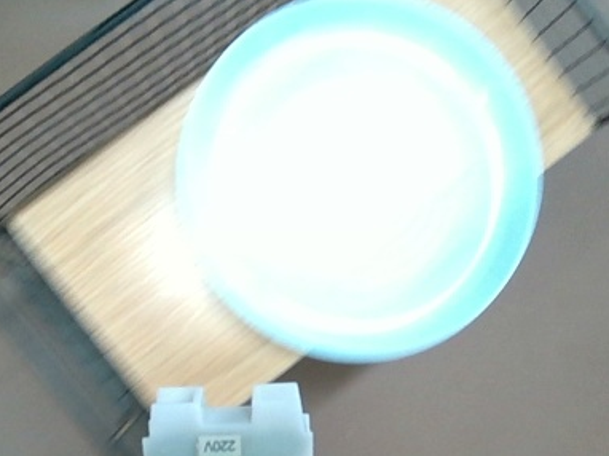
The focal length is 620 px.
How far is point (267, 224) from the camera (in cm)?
32.7
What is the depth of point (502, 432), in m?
0.50
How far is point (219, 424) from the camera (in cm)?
13.4
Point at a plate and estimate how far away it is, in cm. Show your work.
Position in the image: (361, 165)
Opposite edges: (176, 176), (541, 176)
Span in pixels = 541 - 176 = 365 px
Actual span: about 18.8 cm
Depth = focal length * actual span / span in pixels = 620 * 18.8 / 365 = 31.9 cm
